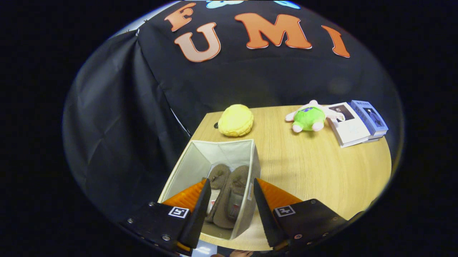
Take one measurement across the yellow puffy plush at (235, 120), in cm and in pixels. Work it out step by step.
Actual size ≈ 14.7 cm
Opposite edges: (219, 120), (253, 120)
Size in the image = 253 - 219 = 34 px
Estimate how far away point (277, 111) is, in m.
0.59
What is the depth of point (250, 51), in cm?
46.5
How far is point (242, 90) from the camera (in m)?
0.66
